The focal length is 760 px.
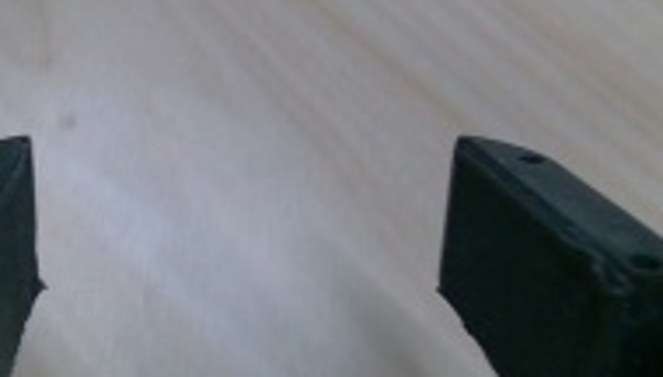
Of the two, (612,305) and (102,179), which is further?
(102,179)

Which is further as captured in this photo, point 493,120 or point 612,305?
point 493,120

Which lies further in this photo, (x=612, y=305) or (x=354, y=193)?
(x=354, y=193)

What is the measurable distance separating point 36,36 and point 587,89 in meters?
0.11

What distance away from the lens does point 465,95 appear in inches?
6.07

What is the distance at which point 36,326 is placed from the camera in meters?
0.12

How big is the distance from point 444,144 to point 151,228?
57 millimetres

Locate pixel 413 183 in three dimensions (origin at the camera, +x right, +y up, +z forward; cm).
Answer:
(1.4, 0.1, 14.3)

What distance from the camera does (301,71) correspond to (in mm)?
151

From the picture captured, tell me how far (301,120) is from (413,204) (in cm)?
2.6

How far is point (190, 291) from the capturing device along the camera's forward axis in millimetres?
126

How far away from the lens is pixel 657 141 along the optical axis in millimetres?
157

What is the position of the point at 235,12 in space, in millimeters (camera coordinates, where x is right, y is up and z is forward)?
(-20, 36, 155)

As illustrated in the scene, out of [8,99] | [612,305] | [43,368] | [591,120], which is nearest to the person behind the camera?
[612,305]

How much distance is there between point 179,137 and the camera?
5.47 inches

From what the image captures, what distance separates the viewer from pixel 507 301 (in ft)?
0.29

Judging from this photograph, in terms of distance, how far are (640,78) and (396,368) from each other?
80 millimetres

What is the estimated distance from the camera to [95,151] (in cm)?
13.5

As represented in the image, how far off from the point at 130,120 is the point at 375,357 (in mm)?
61

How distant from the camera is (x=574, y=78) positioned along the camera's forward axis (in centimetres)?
16.1

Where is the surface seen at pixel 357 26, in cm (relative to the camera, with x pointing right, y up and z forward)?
(0.5, 3.3, 15.8)

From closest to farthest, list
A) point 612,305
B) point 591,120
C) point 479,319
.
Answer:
point 612,305
point 479,319
point 591,120

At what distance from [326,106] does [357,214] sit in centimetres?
2.3
